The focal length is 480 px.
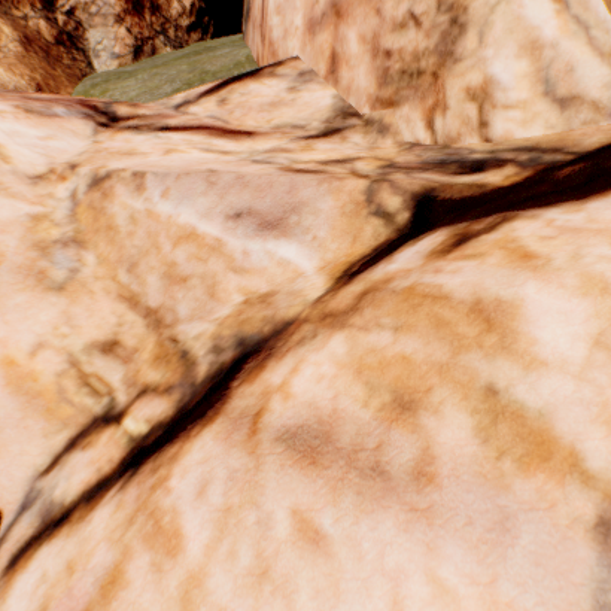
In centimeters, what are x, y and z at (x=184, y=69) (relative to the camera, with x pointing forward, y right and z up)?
(1202, -306, 606)

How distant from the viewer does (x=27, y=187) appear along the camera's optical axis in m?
6.20

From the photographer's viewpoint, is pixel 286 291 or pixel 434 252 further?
pixel 286 291

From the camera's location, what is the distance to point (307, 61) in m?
7.91

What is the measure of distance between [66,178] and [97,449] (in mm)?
3861

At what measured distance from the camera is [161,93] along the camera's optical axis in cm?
1091

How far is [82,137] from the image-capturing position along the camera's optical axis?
23.7 ft

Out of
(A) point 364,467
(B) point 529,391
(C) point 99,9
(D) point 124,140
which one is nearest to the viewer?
(B) point 529,391

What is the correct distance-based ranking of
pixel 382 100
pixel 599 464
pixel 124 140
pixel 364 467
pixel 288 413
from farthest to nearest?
pixel 124 140, pixel 382 100, pixel 288 413, pixel 364 467, pixel 599 464

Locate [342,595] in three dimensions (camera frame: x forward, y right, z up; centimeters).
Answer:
(227, 18, -129)

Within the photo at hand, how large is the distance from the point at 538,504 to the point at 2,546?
3507mm

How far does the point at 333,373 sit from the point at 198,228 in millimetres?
2802

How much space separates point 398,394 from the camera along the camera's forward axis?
2589 mm

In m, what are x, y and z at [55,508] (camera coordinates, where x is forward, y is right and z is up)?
(3.58, -1.67, -1.36)

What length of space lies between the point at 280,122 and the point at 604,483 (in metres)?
6.27

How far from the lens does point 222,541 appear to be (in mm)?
2629

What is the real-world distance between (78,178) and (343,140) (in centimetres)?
337

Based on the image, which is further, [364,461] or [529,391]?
[364,461]

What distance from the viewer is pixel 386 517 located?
233 centimetres

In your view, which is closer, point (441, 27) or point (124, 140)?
point (441, 27)

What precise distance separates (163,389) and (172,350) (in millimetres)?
496

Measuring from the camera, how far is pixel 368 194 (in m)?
4.32

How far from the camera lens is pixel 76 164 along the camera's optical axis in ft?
21.1
